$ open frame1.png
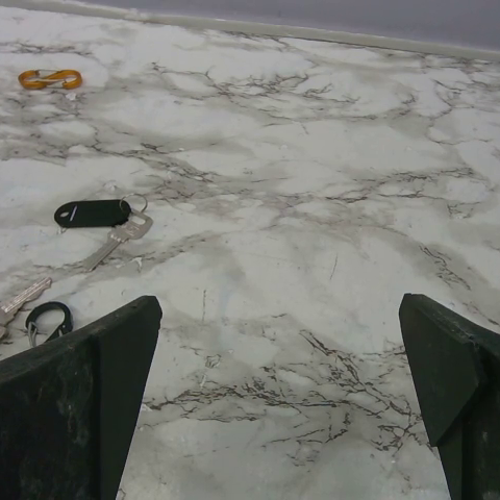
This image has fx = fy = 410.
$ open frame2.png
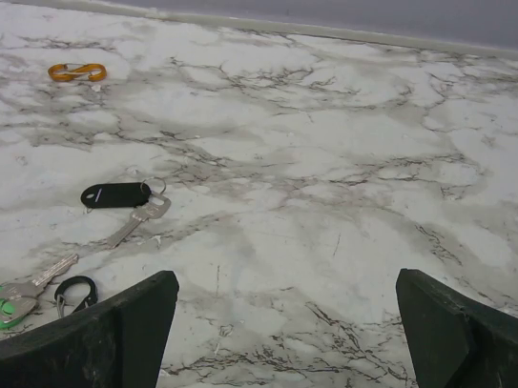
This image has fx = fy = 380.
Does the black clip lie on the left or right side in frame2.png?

left

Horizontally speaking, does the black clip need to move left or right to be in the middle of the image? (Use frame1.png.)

right

